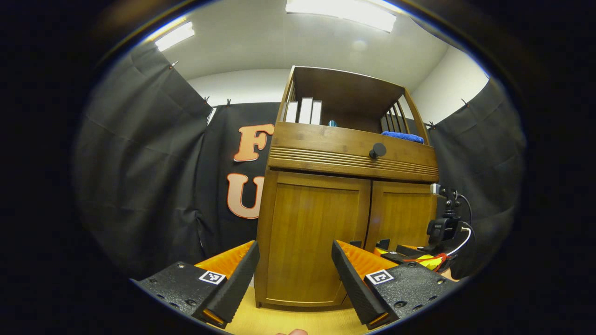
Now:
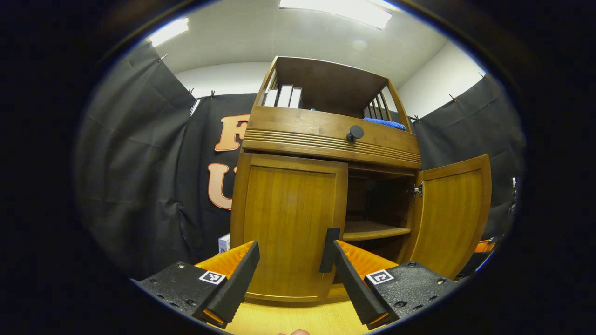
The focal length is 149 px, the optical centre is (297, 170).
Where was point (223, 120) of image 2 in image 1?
[241, 130]
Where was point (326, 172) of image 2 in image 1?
[350, 189]
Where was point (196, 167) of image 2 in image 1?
[215, 176]
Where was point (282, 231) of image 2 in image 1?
[307, 244]
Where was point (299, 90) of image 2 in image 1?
[319, 103]
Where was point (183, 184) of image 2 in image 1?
[201, 192]
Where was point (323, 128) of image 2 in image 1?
[346, 145]
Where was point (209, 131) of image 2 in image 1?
[227, 140]
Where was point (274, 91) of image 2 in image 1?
[294, 104]
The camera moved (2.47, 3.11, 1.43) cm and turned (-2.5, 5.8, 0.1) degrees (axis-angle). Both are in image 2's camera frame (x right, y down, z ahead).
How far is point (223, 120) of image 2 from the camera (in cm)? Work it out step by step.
Match in image 1: (241, 130)
Lens distortion: too large to triangulate
Depth ≈ 89.3 cm
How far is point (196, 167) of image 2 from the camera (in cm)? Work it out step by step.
Match in image 1: (215, 176)
Lens distortion: too large to triangulate
Depth ≈ 82.6 cm
